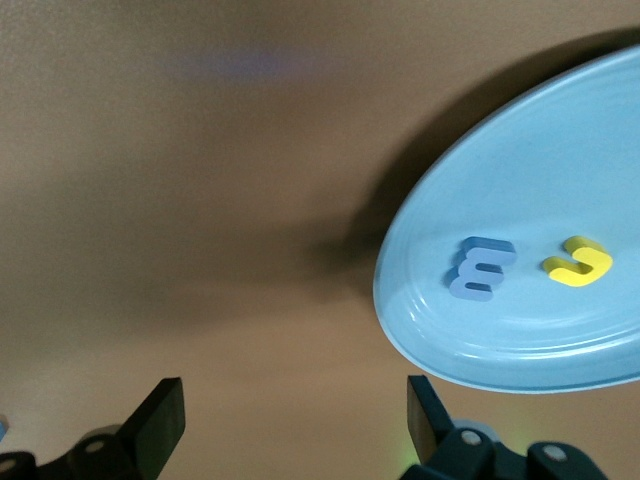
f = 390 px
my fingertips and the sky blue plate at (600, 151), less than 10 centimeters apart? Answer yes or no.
no
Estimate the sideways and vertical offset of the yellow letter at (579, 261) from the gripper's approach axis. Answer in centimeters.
right 13.7; up 4.7
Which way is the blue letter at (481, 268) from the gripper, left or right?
right
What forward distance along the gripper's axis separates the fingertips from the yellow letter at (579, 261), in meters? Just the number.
0.028
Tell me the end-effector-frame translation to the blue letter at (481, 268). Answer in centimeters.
right 8.8; up 4.4; forward 2.8
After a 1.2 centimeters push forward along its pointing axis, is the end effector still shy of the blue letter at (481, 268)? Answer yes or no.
yes
